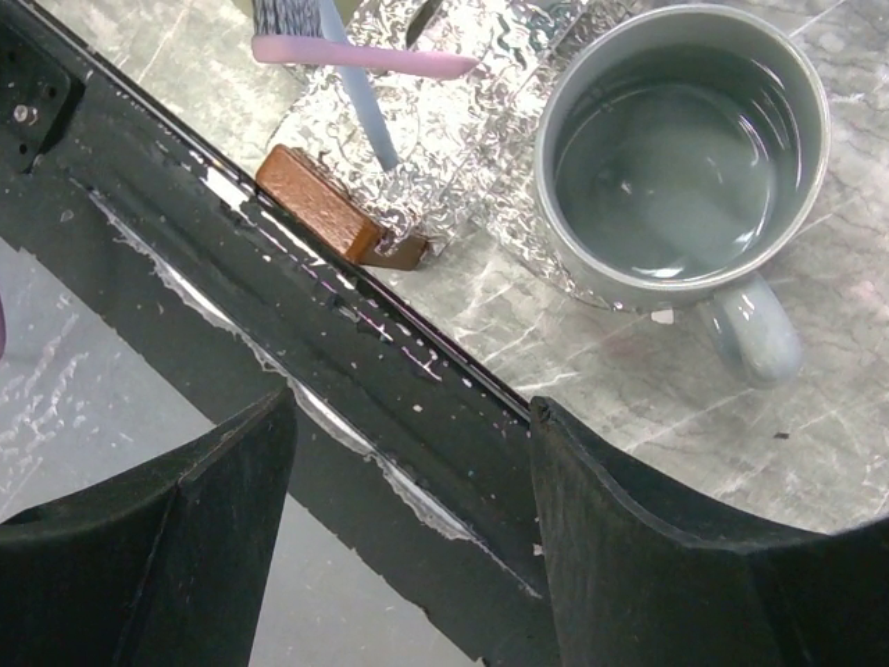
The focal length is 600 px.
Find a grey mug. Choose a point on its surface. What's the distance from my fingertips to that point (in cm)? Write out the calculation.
Where the fingertips would meet: pixel (408, 406), depth ≈ 14.9 cm
Grey mug: pixel (684, 132), depth ≈ 26.0 cm
Ahead = object depth - fingertip depth = 26.0 - 14.9 = 11.1 cm
Right of the fingertips ≈ 11.5 cm
Down from the fingertips ≈ -10.4 cm
Total distance = √(ahead² + right² + down²) = √(11.1² + 11.5² + (-10.4)²) = 19.1 cm
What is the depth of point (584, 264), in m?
0.20
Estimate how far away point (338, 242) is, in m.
0.24
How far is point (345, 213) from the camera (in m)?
0.24
